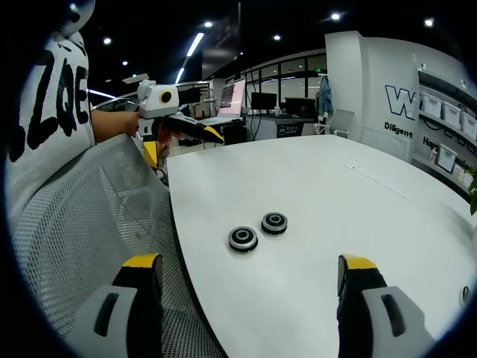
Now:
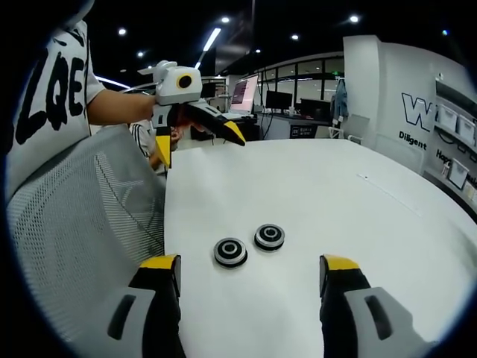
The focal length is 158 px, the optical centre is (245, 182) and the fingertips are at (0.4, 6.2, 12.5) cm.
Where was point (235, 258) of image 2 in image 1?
[247, 243]
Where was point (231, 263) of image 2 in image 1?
[245, 248]
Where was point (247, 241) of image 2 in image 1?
[256, 227]
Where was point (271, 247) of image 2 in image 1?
[277, 231]
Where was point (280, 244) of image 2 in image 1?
[284, 228]
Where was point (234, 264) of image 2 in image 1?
[247, 248]
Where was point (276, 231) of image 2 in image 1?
[279, 217]
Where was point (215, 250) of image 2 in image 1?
[230, 237]
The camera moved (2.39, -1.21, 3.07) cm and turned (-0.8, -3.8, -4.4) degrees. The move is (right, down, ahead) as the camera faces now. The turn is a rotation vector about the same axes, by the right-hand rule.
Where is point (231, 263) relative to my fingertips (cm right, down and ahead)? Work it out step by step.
Match in image 1: (245, 248)
Lens distortion: too large to triangulate
Depth by eye ≈ 17.7 cm
Right of the camera ≈ -1.8 cm
Down from the camera ≈ 10.0 cm
From the fingertips = (right, down, depth) - fingertips = (-1.8, 10.0, 17.7) - (0.4, 6.2, 12.5) = (-2.2, 3.8, 5.2) cm
Between the fingers? no
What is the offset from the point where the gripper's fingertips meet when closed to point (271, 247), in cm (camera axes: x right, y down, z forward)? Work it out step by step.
Match in image 1: (277, 231)
Lens distortion: too large to triangulate
Depth by eye ≈ 20.4 cm
Right of the camera ≈ 3.6 cm
Down from the camera ≈ 9.0 cm
From the fingertips = (right, down, depth) - fingertips = (3.6, 9.0, 20.4) - (0.4, 6.2, 12.5) = (3.2, 2.8, 7.9) cm
Between the fingers? no
